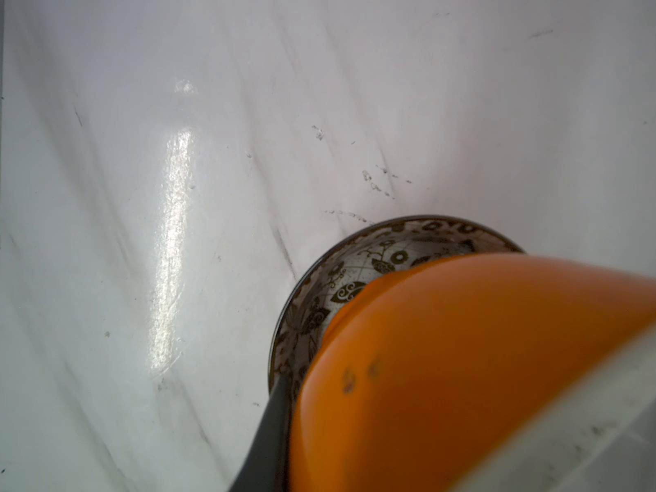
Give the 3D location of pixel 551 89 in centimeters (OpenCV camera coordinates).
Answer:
(12.2, -8.1, 16.0)

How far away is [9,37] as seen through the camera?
124mm

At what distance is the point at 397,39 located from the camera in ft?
0.482

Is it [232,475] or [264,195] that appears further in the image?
[232,475]

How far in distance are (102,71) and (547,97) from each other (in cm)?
24.2

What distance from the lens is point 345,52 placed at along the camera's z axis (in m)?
0.145

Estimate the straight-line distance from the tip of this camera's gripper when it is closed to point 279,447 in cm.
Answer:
3.1

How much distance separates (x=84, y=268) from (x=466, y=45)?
0.794ft

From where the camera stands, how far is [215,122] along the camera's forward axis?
142mm

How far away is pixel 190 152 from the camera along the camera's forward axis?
0.143m

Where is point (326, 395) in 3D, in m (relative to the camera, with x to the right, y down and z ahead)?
(-0.001, 0.041, 0.083)

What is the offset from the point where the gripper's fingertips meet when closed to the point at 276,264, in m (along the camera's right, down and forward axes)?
(-0.021, -0.036, 0.062)

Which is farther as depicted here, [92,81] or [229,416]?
[229,416]

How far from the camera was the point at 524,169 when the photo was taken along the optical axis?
0.543ft

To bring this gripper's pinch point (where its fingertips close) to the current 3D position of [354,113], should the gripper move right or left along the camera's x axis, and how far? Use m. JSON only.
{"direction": "right", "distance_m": 0.024}

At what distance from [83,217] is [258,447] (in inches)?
6.08

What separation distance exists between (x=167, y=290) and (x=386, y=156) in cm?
14.4

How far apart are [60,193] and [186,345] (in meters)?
0.106

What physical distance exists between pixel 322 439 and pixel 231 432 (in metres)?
0.135

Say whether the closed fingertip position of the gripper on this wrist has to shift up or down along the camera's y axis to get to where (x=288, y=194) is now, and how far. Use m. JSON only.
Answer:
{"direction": "up", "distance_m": 0.074}

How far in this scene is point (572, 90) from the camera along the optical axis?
6.36 inches

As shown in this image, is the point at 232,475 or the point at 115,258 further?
the point at 232,475

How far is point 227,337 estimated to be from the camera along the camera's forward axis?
16.1 centimetres

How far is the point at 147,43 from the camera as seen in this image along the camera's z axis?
13.2 cm

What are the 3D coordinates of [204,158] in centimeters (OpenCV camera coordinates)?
(-6.8, -4.6, 14.4)
